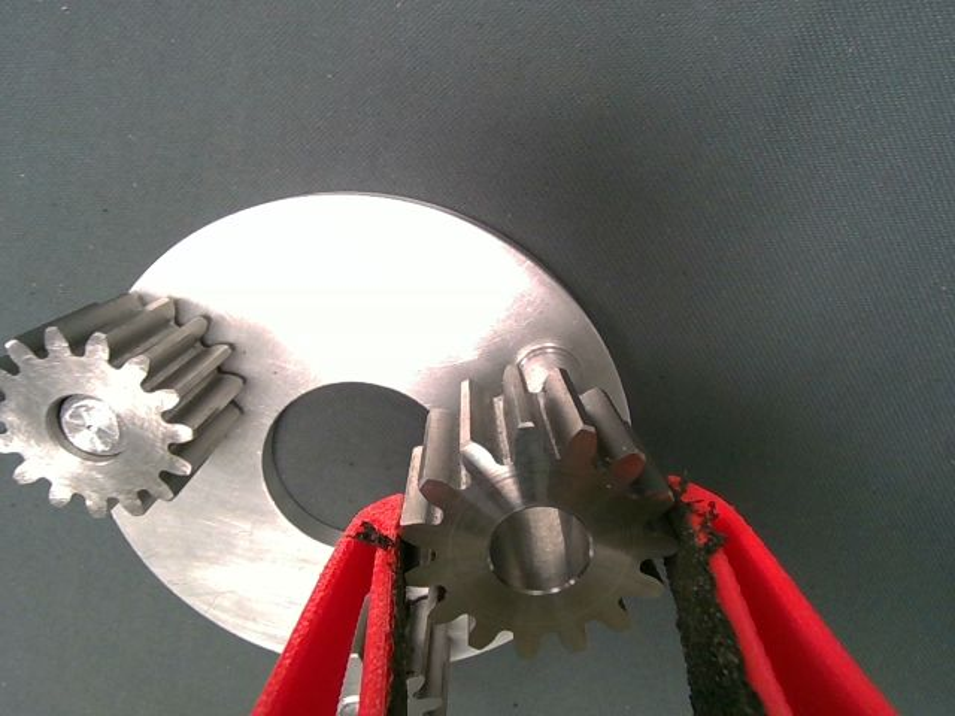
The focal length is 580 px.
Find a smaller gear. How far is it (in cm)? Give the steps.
Position in the image: (117, 403)
Edge pixels: (77, 312), (157, 498)
Span in the image = sqrt((157 - 77)**2 + (498 - 312)**2) = 202 px
Real span ~ 4.0 cm
Depth = focal length * real span / span in the image = 580 * 4.0 / 202 = 11.5 cm
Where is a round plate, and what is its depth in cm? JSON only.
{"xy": [385, 291], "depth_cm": 12.7}
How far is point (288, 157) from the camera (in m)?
0.12
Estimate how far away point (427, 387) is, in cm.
13.5
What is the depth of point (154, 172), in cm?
12.4
